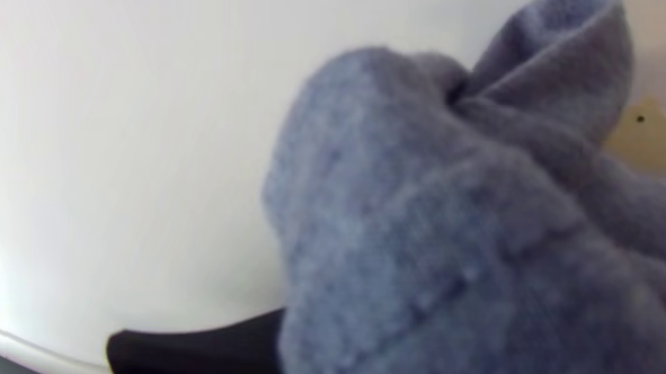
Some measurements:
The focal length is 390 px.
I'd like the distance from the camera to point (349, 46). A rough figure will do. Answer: 36 centimetres.
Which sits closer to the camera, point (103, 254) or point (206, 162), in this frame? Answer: Point (206, 162).
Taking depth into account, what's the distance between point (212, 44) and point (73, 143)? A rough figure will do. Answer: 25 centimetres.
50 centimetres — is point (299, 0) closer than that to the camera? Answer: Yes.
